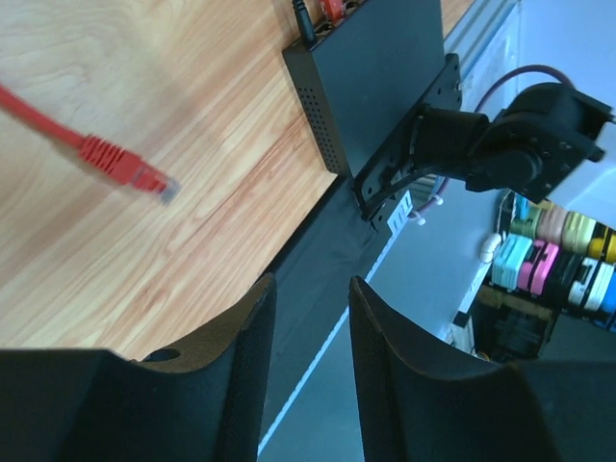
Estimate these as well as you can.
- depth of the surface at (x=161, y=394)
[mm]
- About 45 mm
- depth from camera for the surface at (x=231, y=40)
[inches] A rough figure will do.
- About 8 in
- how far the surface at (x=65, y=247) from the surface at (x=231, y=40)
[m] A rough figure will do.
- About 0.13 m
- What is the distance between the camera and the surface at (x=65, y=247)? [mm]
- About 169 mm
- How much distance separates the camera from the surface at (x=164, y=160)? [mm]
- About 193 mm
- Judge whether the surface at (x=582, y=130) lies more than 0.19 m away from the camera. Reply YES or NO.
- YES
